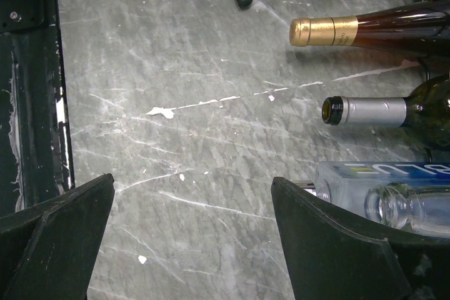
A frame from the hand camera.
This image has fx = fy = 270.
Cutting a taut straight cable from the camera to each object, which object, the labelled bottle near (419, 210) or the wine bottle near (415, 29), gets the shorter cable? the labelled bottle
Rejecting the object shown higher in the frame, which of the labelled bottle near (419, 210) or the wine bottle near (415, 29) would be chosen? the labelled bottle
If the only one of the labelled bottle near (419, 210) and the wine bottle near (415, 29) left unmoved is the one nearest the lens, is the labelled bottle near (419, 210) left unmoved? yes
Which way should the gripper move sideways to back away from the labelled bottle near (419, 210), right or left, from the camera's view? left
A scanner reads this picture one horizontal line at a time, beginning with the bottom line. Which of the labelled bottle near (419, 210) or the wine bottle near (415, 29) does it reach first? the labelled bottle
